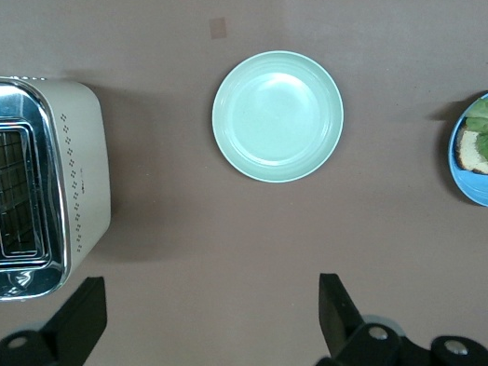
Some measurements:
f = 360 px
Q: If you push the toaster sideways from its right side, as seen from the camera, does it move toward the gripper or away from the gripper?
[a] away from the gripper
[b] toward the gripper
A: [a] away from the gripper
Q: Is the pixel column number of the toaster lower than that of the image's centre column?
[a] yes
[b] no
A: [a] yes
